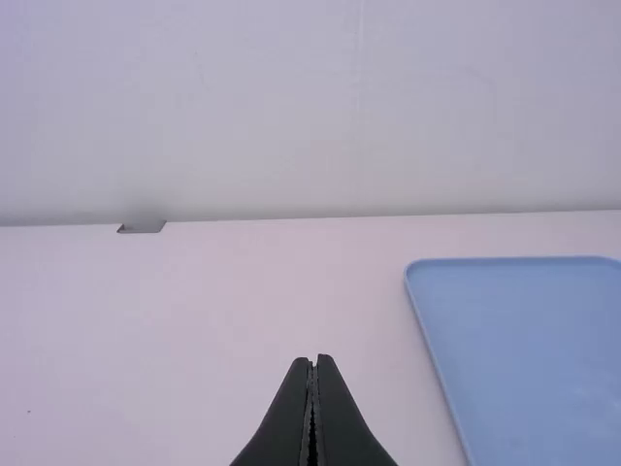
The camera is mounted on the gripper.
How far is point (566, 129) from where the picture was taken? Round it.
0.55 m
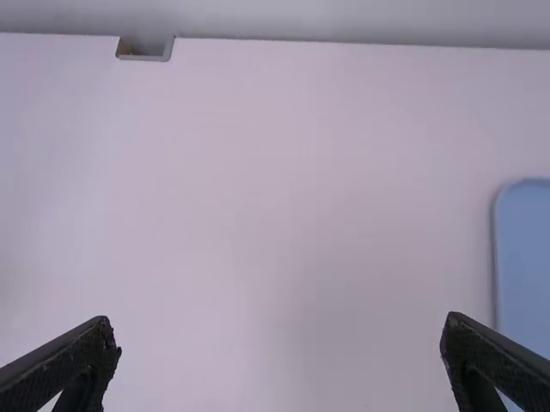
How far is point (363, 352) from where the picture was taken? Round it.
0.27 m
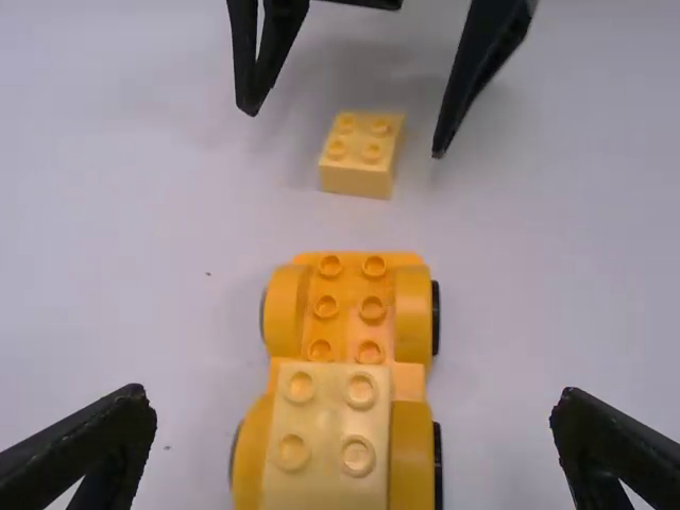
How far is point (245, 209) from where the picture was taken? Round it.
0.20 m
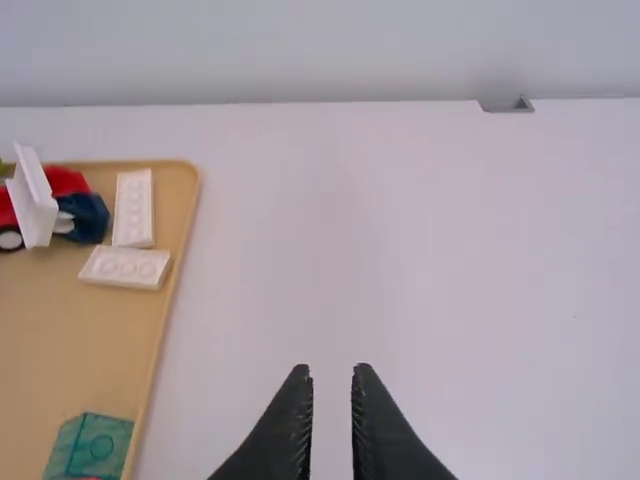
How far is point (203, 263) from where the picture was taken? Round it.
0.33 m
